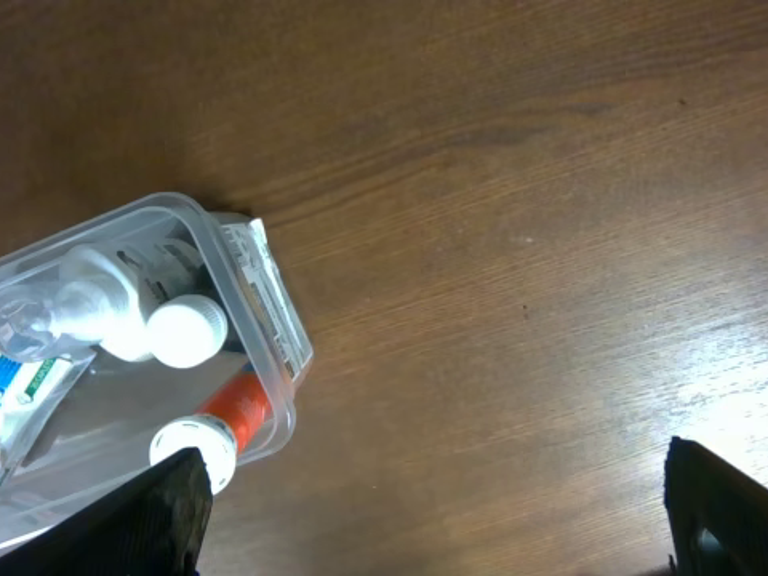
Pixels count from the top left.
Do I correct left or right to get aligned with the container seen at (x=127, y=397)?
left
Left/right offset of the white bottle seen at (x=60, y=317) with respect to the end effector? (Unit: cm) A rough figure will do.
left 15 centimetres
Can you tell how far the white bottle seen at (x=60, y=317) is from the camera? (Unit: cm) A rough figure will do.
about 22 centimetres
